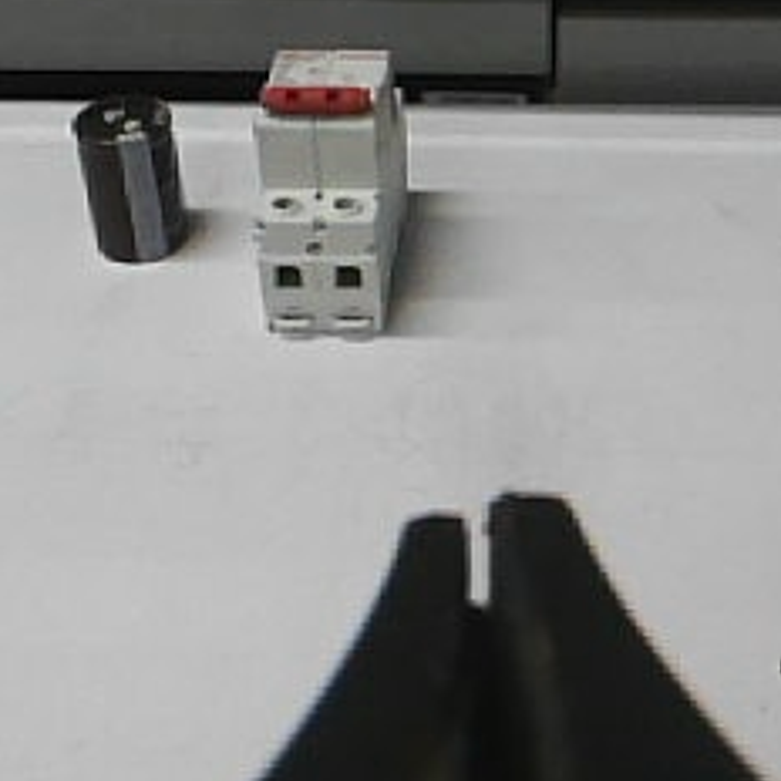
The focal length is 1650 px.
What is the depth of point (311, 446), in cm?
44.9
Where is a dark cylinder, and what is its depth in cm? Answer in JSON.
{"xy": [126, 136], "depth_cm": 50.1}
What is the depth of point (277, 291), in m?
0.480
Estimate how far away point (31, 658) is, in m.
0.391
